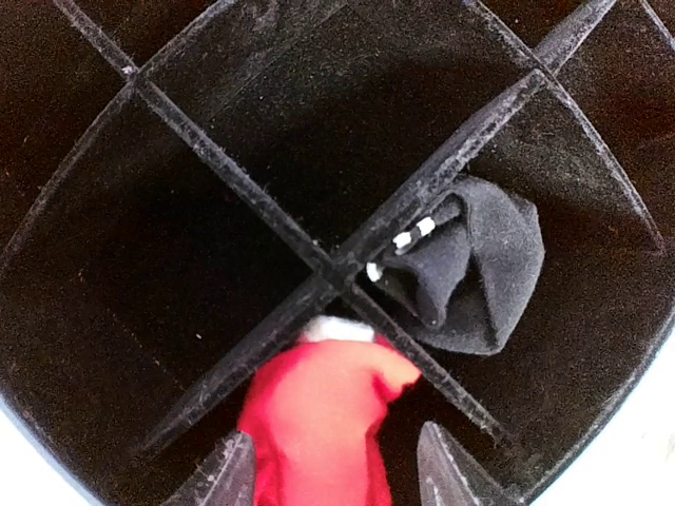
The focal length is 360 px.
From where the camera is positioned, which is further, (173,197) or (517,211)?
(173,197)

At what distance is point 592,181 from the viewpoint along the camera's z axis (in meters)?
0.100

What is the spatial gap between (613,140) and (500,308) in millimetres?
128

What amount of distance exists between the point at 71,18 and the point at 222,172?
83 millimetres

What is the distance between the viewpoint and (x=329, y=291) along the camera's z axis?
0.295 feet

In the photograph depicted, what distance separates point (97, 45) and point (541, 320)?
0.589 ft

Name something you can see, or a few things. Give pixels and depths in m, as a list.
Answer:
- socks (316, 416): 0.089 m
- dividers (237, 185): 0.086 m

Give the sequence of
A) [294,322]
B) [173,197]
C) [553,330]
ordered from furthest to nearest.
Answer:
[173,197]
[553,330]
[294,322]

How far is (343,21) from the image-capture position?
0.131m

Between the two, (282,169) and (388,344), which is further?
(282,169)

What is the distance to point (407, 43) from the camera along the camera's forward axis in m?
0.125

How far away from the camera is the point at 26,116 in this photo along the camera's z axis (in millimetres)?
126

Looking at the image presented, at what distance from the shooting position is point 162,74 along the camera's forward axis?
85 millimetres

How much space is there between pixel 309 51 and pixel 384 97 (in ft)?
0.120

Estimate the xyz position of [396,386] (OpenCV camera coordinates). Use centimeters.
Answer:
(1.9, 3.6, 9.4)

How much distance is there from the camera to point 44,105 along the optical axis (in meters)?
0.127

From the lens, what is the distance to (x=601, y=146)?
0.285ft

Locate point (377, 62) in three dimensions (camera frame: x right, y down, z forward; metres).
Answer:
(0.020, -0.078, 0.133)
